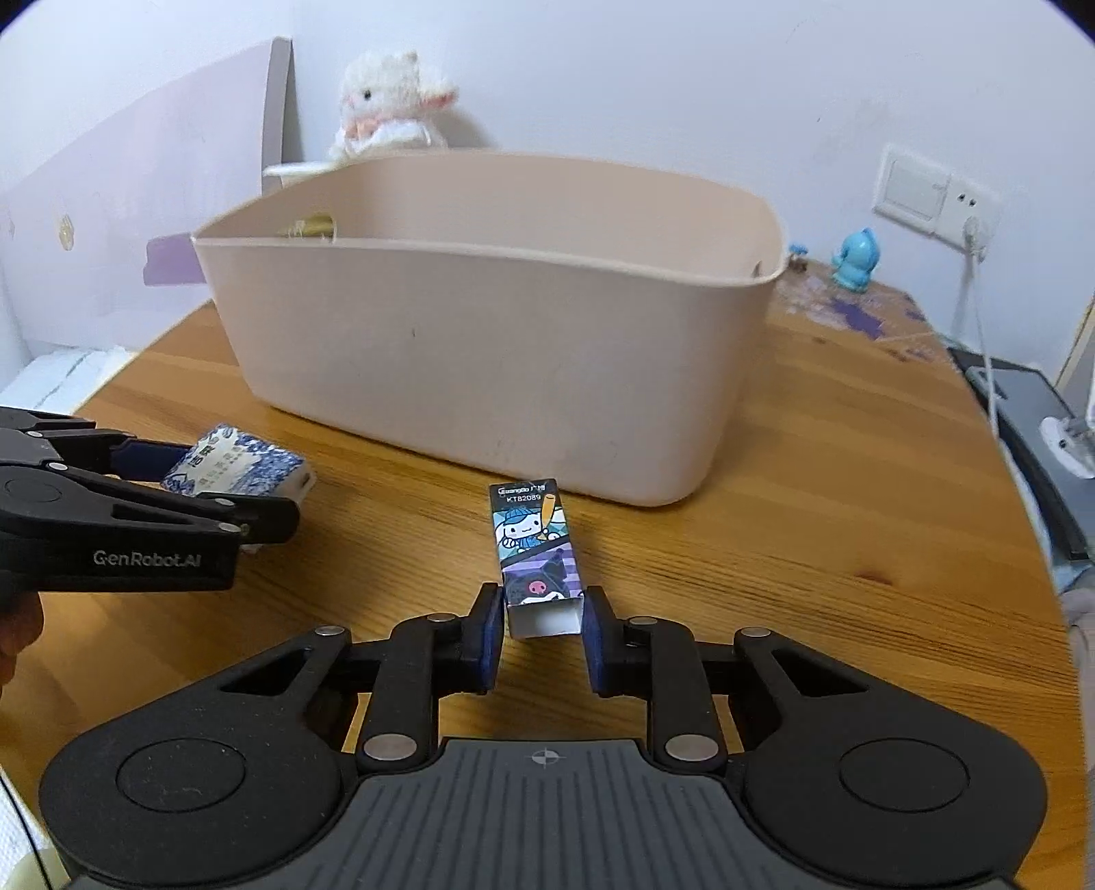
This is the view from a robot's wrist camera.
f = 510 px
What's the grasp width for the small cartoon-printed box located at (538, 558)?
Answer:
2.2 centimeters
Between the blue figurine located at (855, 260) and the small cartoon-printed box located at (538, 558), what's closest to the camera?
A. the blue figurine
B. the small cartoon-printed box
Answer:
B
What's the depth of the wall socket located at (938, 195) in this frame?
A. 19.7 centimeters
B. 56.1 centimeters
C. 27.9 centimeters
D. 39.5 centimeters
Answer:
D
